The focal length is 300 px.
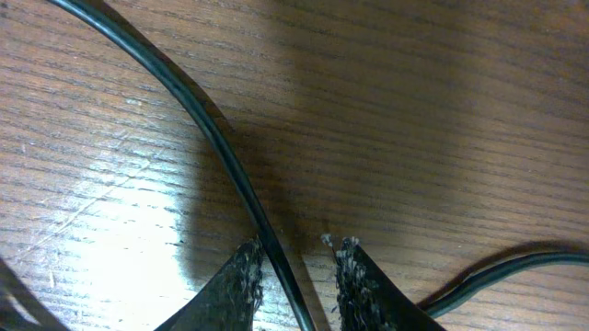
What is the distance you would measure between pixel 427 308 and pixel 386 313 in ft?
0.196

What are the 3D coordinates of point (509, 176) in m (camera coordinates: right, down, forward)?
(0.077, 0.004, 0.104)

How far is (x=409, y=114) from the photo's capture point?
0.316ft

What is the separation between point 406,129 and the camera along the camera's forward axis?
0.318 ft

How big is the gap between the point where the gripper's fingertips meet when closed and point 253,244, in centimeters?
1.6

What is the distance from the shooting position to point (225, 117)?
90 millimetres

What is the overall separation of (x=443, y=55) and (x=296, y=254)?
0.080m

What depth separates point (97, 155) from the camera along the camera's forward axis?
88 mm

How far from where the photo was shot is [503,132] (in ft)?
0.333

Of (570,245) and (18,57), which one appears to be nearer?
(18,57)

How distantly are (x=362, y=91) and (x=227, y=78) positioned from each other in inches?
1.63

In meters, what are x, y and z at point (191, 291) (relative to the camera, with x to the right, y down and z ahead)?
(-0.033, 0.042, 0.098)

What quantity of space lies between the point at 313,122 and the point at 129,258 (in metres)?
0.072

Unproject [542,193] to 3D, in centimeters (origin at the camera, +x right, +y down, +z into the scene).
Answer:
(9.1, 1.1, 10.7)

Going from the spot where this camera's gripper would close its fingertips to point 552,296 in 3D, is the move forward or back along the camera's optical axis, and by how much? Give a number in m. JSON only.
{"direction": "forward", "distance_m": 0.020}

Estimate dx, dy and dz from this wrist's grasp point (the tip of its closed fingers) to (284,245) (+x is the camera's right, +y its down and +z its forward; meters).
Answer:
(-0.002, -0.008, 0.004)

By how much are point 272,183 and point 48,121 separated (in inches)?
2.64

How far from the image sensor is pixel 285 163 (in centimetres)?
9.4

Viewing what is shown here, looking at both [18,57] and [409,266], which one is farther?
[409,266]

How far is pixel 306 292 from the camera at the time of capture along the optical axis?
0.336 ft

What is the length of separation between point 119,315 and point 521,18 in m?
0.162

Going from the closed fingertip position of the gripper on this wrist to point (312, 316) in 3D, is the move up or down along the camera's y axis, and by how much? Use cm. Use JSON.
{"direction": "down", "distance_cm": 1.9}

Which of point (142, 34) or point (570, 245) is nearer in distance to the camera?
point (142, 34)

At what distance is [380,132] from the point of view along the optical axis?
9.6 centimetres

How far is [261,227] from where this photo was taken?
0.094 metres
